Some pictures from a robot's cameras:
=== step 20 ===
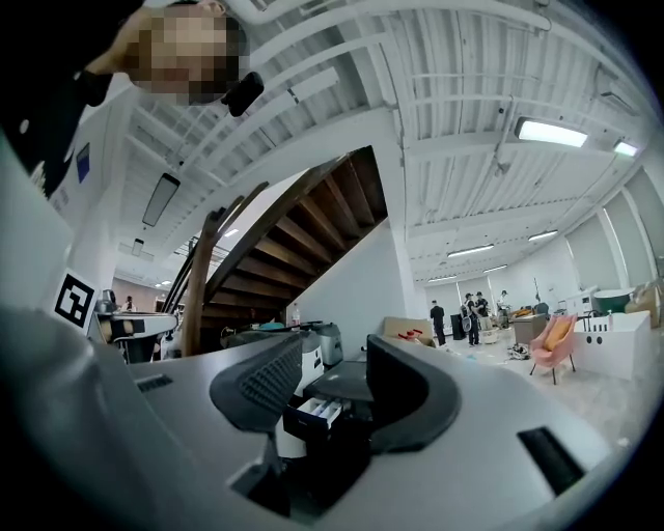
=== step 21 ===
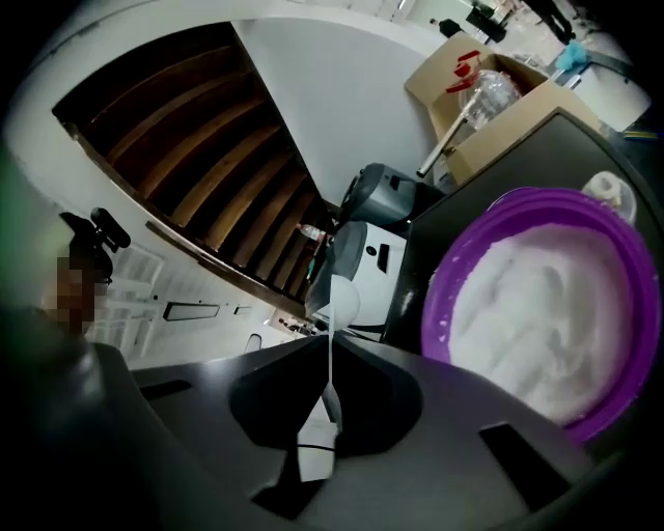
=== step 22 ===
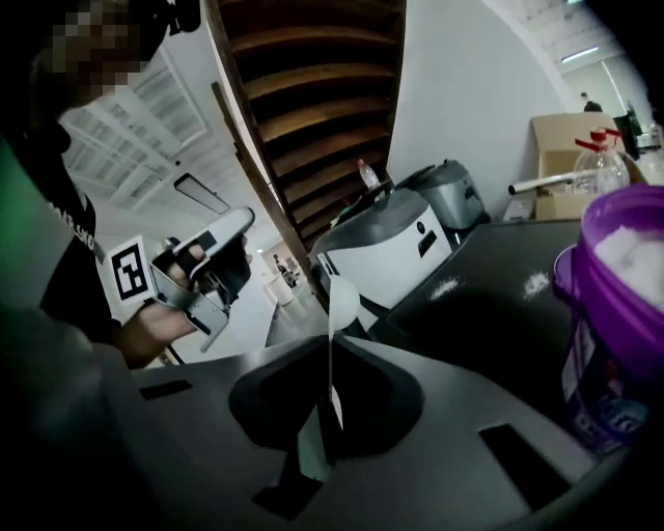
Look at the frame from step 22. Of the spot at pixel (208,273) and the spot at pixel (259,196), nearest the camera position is the spot at pixel (208,273).
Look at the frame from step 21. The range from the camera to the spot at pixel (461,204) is 0.3 m.
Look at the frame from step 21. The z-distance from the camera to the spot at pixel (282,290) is 1.6 m.
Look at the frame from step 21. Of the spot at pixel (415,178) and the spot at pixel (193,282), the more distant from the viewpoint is the spot at pixel (193,282).
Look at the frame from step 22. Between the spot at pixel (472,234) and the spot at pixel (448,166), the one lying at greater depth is the spot at pixel (448,166).
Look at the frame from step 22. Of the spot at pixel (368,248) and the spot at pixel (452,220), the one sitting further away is the spot at pixel (452,220).
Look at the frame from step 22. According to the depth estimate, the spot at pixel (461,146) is 0.8 m from the camera.
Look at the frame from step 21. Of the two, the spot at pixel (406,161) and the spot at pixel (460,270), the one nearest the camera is the spot at pixel (460,270).
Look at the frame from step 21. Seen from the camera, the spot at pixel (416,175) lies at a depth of 1.2 m.
